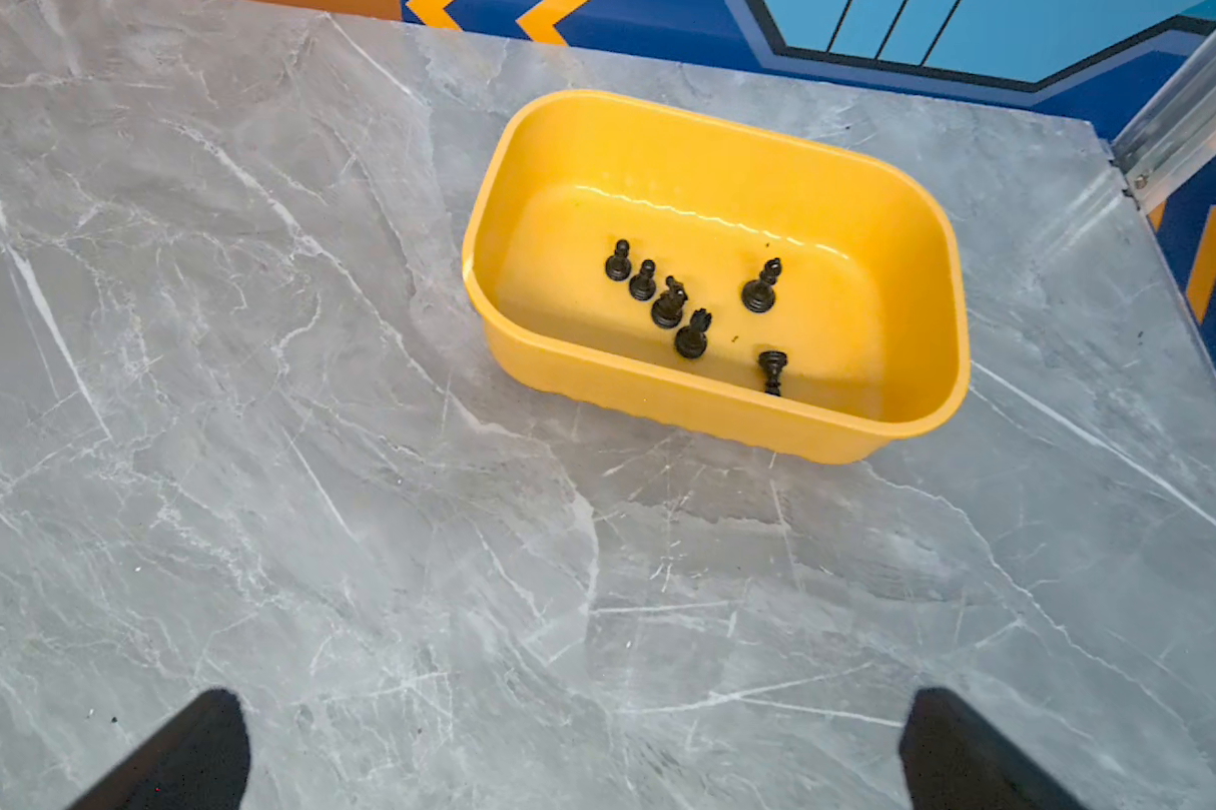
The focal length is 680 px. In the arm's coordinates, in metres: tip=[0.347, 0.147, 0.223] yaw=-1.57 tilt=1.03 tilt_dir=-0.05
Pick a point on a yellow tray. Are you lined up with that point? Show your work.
Yellow tray: at (718, 195)
Spot straight below the gripper: (527, 769)
Offset right in the picture ≈ 0.108 m
Offset up in the picture ≈ 0.278 m
Picture right, in the arm's axes = (cos(yaw), sin(yaw)) = (cos(-1.57), sin(-1.57)) = (0.001, -1.000)
Picture up, in the arm's axes = (-sin(yaw), cos(yaw)) = (1.000, 0.001)
Move = offset right * picture right + offset up * picture up = 0.108 * (0.001, -1.000) + 0.278 * (1.000, 0.001) = (0.278, -0.108) m
Target = tip + move = (0.347, 0.147) + (0.278, -0.108) = (0.625, 0.039) m
Distance to move = sqrt(0.278^2 + (-0.108)^2) = 0.298 m
Lined up (within 0.02 m)? 0.298 >= 0.02, so no
